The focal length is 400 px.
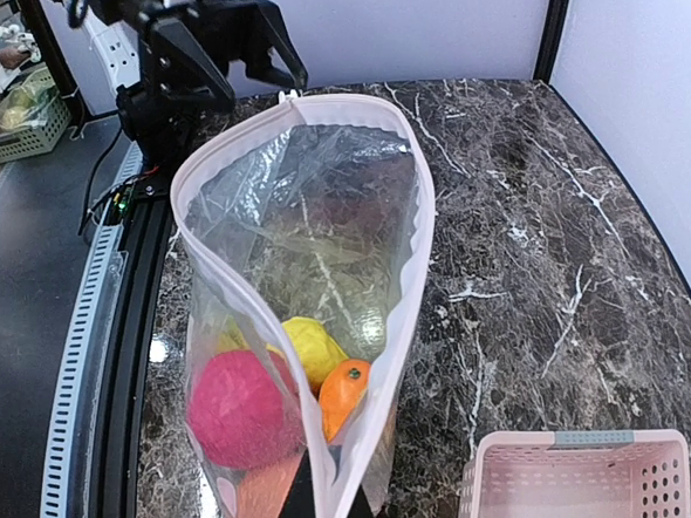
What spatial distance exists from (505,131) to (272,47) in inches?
19.63

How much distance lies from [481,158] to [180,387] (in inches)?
20.18

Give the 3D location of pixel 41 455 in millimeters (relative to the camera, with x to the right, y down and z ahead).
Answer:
(-341, 224, 325)

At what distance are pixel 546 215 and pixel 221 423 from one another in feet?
1.583

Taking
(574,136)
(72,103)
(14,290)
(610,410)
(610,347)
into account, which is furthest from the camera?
(72,103)

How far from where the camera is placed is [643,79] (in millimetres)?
475

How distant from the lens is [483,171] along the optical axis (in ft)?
1.828

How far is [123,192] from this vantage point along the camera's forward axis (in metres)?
0.558

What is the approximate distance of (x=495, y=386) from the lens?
37.5 cm

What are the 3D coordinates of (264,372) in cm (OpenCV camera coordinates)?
(-4.6, 6.4, 21.9)

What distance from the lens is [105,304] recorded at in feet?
1.455

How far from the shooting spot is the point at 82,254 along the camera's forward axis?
49.3cm

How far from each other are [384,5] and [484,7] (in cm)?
20.1

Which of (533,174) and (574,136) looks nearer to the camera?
(533,174)

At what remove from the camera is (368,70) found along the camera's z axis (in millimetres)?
744

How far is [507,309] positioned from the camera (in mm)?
425

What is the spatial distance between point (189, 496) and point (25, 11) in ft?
2.764

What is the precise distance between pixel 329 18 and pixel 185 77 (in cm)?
52.6

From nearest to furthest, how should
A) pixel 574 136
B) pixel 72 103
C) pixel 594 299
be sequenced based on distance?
pixel 594 299, pixel 574 136, pixel 72 103

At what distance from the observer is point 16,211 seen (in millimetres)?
562

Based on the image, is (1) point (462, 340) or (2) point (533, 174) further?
(2) point (533, 174)

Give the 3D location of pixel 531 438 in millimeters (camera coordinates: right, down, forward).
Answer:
(144, 137, 266)

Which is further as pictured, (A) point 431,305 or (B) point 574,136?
(B) point 574,136
